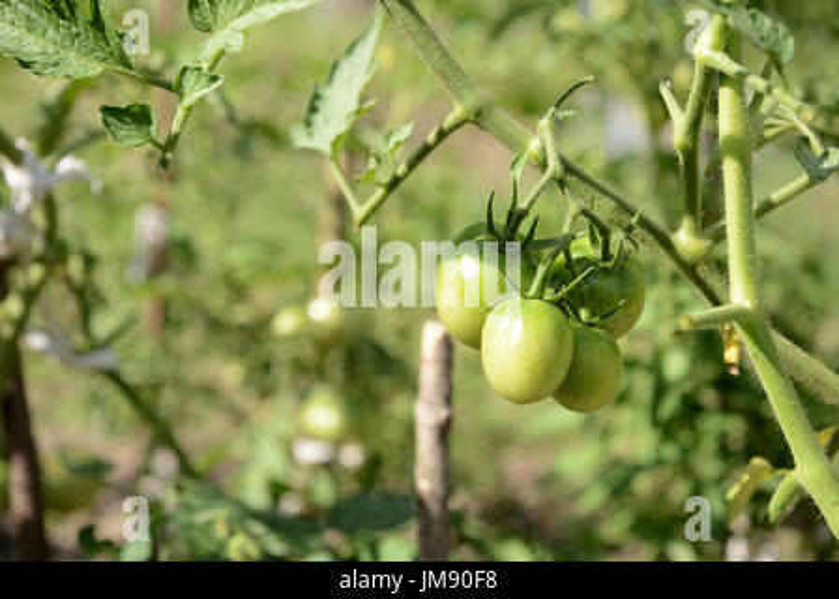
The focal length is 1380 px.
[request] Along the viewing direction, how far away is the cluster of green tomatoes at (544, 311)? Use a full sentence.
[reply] The camera's distance to the cluster of green tomatoes at (544, 311) comes out to 50.2 cm.
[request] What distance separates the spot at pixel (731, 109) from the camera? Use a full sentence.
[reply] Measured from the camera, the spot at pixel (731, 109) is 51.5 cm away.
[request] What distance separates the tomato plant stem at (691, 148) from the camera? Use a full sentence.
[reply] The distance between the lens and the tomato plant stem at (691, 148) is 51.6 cm.
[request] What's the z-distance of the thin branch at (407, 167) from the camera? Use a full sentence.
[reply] The range from the camera to the thin branch at (407, 167) is 54.1 cm.
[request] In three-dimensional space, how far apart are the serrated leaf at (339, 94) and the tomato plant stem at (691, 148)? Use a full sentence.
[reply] The Euclidean distance from the serrated leaf at (339, 94) to the tomato plant stem at (691, 148) measures 15.4 cm.
